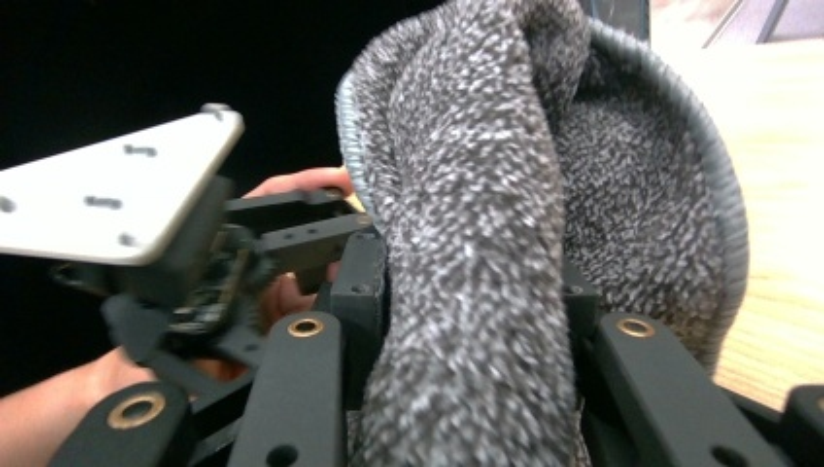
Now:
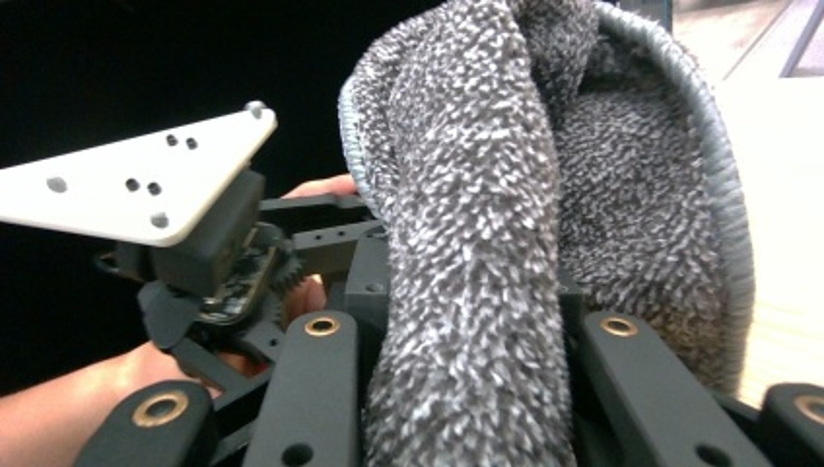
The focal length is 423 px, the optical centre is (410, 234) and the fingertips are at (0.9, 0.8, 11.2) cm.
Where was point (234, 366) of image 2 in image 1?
[209, 372]
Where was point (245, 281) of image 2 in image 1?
[216, 286]
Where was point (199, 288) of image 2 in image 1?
[168, 298]
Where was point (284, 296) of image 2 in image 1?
[257, 298]
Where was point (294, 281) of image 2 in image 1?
[266, 281]
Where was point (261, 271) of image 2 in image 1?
[232, 275]
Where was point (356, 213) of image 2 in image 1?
[326, 209]
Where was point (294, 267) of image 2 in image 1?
[266, 268]
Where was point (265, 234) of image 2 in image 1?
[233, 237]
